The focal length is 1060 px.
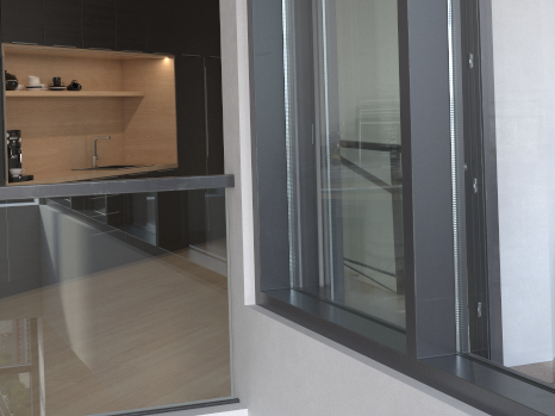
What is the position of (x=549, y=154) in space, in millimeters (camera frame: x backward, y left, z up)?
(-2501, -645, 127)

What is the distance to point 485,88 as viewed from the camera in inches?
108

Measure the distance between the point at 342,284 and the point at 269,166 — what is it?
62 centimetres

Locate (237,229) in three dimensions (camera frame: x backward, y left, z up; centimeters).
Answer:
(-414, 16, -8)

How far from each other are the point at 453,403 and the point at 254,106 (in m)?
1.66

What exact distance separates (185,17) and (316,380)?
24.1 ft

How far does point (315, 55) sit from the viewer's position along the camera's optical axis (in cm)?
376

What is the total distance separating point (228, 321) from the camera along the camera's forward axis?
4202 millimetres

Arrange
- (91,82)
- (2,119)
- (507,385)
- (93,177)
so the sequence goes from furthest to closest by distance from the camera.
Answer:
(91,82) > (93,177) > (2,119) > (507,385)

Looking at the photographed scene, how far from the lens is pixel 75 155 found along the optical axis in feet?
31.9

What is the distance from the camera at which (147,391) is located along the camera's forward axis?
13.5 feet

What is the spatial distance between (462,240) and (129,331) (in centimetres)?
162

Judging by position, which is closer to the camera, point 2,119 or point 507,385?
point 507,385

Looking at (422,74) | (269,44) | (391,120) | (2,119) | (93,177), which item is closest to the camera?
(422,74)

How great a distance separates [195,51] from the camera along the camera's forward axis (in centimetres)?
1055

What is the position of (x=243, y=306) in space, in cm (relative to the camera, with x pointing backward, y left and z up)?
(-413, 13, -38)

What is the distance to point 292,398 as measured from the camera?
3.70 meters

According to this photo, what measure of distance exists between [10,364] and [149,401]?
55cm

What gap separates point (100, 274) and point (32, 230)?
306 millimetres

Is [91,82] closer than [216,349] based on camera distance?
No

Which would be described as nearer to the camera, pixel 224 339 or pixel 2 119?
pixel 224 339

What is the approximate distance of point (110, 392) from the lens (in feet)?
13.3

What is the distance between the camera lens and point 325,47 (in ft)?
12.0
